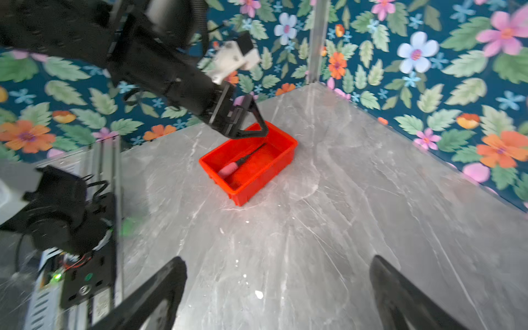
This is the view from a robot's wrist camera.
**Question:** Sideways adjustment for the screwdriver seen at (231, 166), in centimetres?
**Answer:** About 9.8 cm to the left.

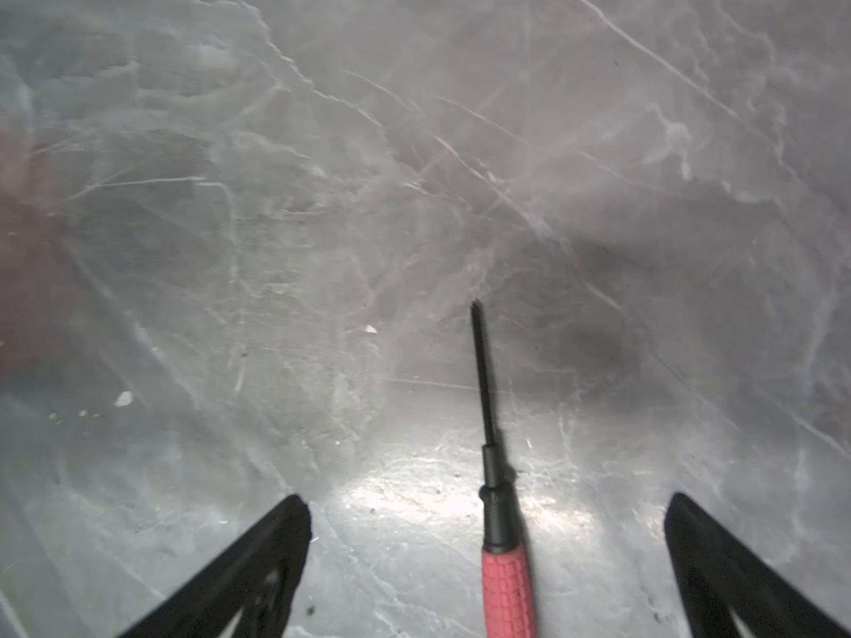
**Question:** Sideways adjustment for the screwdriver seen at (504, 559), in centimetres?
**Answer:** About 1.3 cm to the right.

